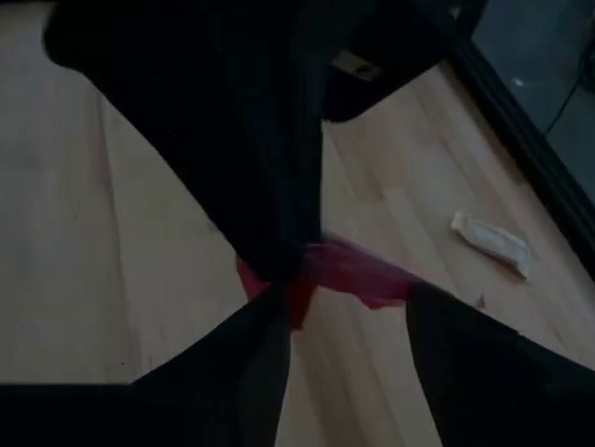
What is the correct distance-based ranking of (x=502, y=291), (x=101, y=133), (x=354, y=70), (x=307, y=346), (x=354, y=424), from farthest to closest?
(x=101, y=133), (x=502, y=291), (x=307, y=346), (x=354, y=424), (x=354, y=70)

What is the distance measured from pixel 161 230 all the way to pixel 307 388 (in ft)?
0.555

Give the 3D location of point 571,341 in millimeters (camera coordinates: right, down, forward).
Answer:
(224, 97, 333)

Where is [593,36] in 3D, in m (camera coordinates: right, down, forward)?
(1.456, -0.919, 2.008)

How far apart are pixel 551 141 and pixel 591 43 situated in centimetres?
77.8

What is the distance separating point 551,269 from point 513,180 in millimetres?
99

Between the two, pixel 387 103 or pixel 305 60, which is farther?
pixel 387 103

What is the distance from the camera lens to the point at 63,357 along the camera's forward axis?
290mm

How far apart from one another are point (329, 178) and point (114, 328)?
0.217 meters

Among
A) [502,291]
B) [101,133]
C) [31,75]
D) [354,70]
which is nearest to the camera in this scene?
[354,70]

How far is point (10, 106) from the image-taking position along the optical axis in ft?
1.300

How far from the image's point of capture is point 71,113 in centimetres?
39.9

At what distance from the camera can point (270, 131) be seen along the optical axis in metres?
0.091

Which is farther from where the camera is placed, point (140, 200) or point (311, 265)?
point (140, 200)

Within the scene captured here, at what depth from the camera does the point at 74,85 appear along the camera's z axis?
1.368 ft

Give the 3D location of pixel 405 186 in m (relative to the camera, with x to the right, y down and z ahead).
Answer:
(0.103, -0.035, 0.396)

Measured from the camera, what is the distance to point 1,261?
0.320m

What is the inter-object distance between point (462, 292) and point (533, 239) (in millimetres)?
99

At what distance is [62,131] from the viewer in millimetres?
387

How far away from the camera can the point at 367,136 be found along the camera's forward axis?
0.424m

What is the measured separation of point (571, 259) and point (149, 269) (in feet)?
1.209

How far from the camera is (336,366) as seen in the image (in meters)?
0.305

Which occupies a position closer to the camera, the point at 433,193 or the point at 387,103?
the point at 433,193
